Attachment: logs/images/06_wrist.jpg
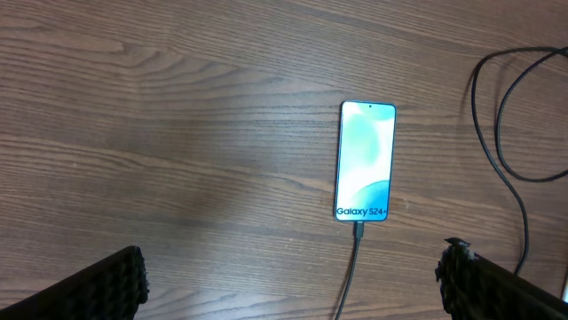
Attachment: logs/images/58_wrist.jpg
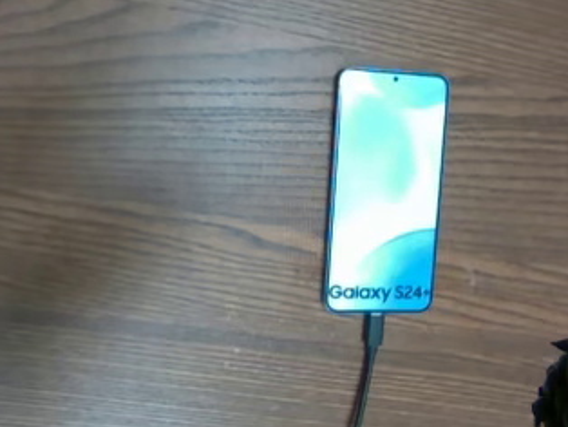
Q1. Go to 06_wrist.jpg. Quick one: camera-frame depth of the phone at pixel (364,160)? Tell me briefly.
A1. Close to 378 mm.

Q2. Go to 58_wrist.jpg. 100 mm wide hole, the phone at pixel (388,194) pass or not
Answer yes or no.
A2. yes

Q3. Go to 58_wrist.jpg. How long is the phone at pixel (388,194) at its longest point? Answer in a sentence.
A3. I'd put the phone at pixel (388,194) at 156 mm.

